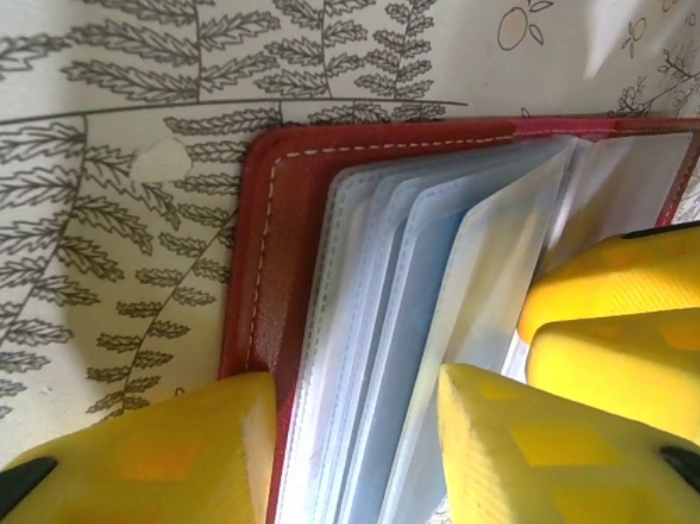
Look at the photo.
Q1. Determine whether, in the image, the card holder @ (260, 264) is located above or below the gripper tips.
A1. above

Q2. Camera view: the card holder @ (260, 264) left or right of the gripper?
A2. left

